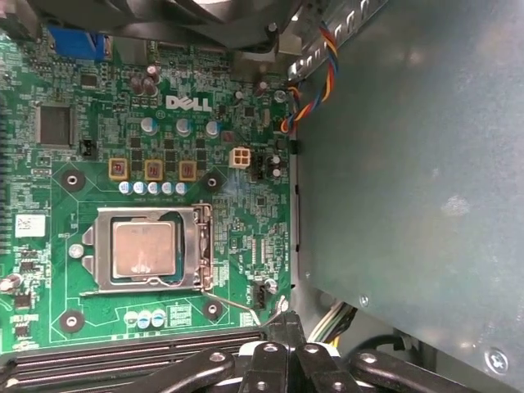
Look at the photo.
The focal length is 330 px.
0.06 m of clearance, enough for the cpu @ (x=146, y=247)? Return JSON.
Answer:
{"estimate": true}
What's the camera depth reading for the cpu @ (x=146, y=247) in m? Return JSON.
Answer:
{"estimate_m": 0.175}
